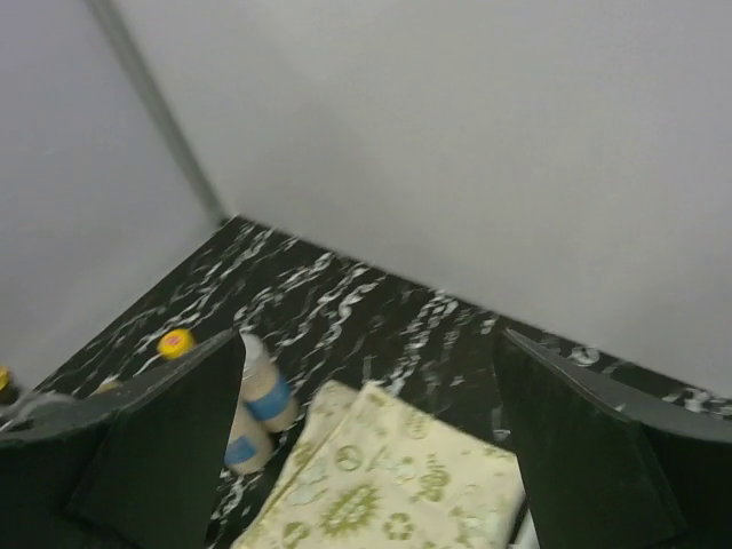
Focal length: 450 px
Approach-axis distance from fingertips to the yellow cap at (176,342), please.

18.2 cm

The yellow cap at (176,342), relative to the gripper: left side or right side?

Left

